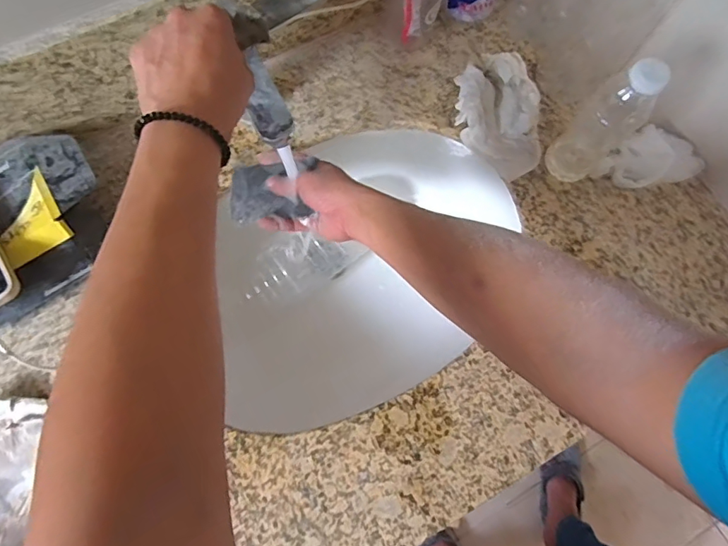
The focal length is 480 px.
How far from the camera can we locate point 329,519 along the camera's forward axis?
0.50 m

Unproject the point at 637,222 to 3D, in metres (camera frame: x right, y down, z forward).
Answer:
(0.328, -0.062, 0.580)

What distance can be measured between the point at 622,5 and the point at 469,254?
42.5 cm

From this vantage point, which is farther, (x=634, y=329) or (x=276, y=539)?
(x=276, y=539)

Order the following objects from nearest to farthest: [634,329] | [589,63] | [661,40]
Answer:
[634,329] → [661,40] → [589,63]

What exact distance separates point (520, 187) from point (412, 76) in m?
0.20

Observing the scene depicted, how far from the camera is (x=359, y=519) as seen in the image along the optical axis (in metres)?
0.50

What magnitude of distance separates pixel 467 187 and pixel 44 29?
0.53 metres

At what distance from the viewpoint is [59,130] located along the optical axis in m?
0.55

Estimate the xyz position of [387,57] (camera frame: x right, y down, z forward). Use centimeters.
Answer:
(3.2, -29.5, 63.7)

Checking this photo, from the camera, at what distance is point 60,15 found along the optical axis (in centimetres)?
45.0

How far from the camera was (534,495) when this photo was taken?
1.33m

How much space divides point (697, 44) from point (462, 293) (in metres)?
0.41

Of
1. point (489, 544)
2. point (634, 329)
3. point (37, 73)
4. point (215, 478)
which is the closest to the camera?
point (215, 478)

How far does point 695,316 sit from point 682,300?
0.02 metres

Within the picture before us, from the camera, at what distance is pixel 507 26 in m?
0.67

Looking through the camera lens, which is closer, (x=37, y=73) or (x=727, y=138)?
(x=37, y=73)

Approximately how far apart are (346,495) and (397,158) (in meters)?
0.45

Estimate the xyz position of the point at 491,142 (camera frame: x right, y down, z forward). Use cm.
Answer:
(15.7, -16.3, 58.5)

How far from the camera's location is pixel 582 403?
285mm

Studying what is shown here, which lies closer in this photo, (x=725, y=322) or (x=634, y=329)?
(x=634, y=329)

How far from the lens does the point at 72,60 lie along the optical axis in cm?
48.6

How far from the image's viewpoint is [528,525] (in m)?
1.30
